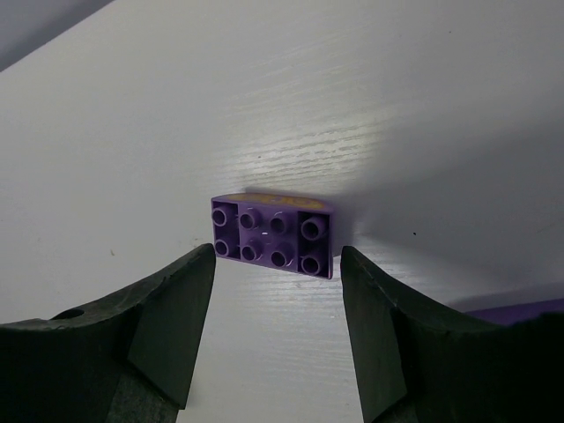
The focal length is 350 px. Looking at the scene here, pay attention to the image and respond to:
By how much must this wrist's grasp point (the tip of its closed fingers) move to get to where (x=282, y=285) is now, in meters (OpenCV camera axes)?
(0.002, 0.023, 0.037)

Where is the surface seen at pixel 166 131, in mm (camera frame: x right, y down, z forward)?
(-69, -44, 194)

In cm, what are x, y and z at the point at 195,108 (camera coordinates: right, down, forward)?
(-4.9, -5.3, 18.1)

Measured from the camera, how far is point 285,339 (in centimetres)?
19.5

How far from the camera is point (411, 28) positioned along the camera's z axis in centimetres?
12.8

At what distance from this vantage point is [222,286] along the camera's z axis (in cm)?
20.6

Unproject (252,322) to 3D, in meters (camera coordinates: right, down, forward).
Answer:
(-0.021, 0.067, 0.203)

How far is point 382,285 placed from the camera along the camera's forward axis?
0.317 ft

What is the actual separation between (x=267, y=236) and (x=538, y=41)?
0.123m

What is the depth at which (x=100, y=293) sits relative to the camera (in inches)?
10.45

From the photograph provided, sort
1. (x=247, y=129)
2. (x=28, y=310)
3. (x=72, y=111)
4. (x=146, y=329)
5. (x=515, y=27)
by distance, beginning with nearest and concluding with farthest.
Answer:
(x=146, y=329) → (x=515, y=27) → (x=247, y=129) → (x=72, y=111) → (x=28, y=310)

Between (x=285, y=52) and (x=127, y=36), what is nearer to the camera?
(x=285, y=52)

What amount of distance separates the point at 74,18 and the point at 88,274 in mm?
177

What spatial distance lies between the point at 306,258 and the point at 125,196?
13.7 cm

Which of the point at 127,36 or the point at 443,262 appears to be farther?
the point at 127,36

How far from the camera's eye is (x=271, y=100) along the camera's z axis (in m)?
0.160

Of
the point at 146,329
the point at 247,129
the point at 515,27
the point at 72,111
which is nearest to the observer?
the point at 146,329

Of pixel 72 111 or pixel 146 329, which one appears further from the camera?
pixel 72 111

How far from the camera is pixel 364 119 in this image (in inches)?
5.69

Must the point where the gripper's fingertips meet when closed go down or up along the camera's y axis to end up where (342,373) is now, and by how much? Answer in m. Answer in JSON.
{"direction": "down", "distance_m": 0.069}

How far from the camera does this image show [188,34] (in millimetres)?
171

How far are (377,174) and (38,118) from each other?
0.785ft

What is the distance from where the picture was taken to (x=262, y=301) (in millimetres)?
195

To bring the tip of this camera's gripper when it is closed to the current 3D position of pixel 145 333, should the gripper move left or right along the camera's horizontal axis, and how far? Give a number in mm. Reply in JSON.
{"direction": "left", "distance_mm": 28}

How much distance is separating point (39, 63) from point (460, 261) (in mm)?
276

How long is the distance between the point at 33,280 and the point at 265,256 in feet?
0.878

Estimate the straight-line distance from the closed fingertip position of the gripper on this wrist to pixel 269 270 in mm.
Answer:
41
